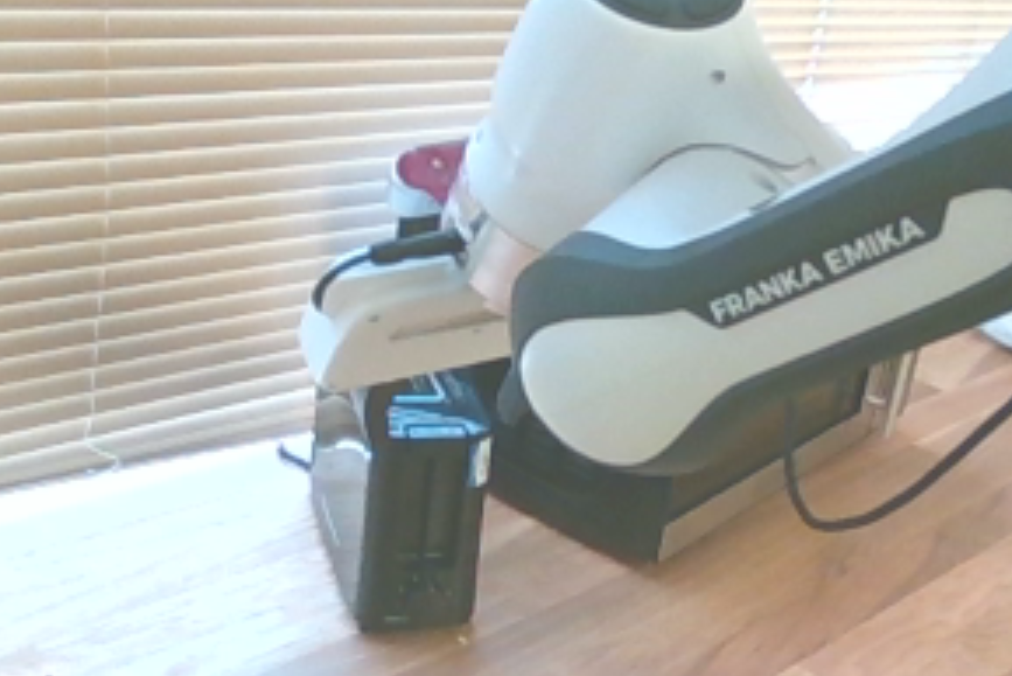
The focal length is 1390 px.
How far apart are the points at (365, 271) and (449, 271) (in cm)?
4.2
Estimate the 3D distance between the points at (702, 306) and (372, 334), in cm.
22.9
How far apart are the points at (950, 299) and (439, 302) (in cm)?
28.9
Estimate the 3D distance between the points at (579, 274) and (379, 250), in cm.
15.6
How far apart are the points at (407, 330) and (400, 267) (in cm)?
3.9
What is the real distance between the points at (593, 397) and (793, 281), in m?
0.094
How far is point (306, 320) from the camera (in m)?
0.666
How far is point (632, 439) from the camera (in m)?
0.512
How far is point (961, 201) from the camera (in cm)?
41.1
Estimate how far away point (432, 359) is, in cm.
69.6
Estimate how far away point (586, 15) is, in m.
0.526
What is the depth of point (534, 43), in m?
0.546
